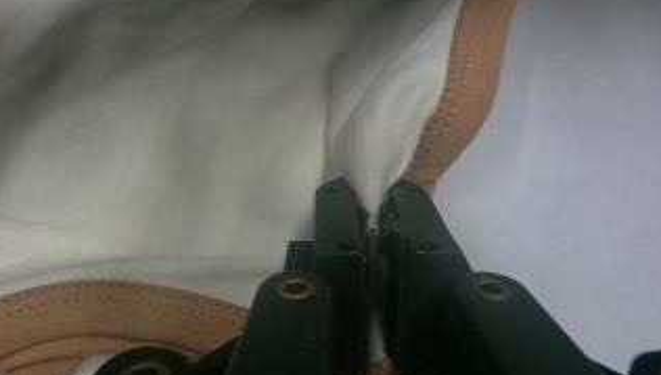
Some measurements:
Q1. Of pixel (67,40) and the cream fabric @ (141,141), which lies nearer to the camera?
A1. Measured from the camera, the closer of pixel (67,40) and the cream fabric @ (141,141) is the cream fabric @ (141,141).

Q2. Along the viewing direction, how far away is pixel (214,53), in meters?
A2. The depth of pixel (214,53) is 0.135 m.

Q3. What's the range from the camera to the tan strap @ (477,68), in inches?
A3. The distance between the lens and the tan strap @ (477,68) is 4.1 in.

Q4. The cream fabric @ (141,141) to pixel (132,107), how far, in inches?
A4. From the cream fabric @ (141,141) to pixel (132,107) it is 0.5 in.

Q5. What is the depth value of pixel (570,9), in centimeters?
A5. Pixel (570,9) is at a depth of 14.4 cm.

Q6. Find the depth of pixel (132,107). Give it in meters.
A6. Relative to the camera, pixel (132,107) sits at a depth of 0.123 m.

